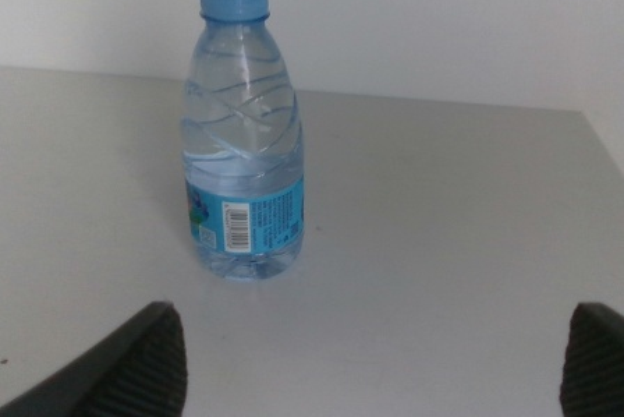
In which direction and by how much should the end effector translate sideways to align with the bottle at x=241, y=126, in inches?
2 in left
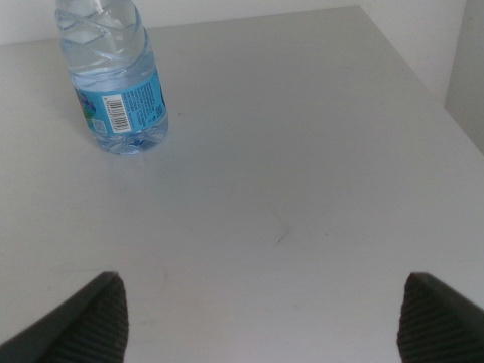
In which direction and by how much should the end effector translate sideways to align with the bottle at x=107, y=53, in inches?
4 in left
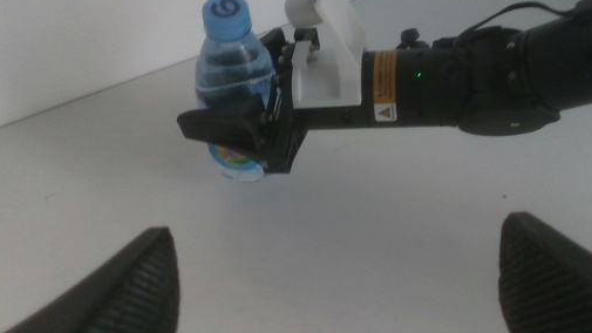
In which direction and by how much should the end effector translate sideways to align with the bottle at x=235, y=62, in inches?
3 in left
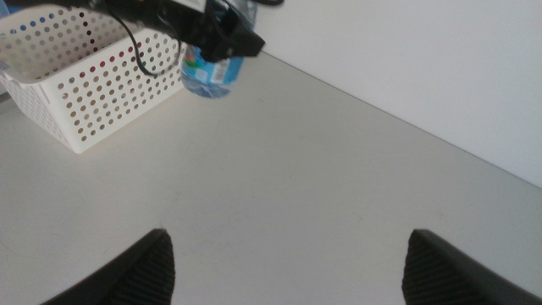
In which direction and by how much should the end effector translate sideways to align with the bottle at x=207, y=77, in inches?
3 in left
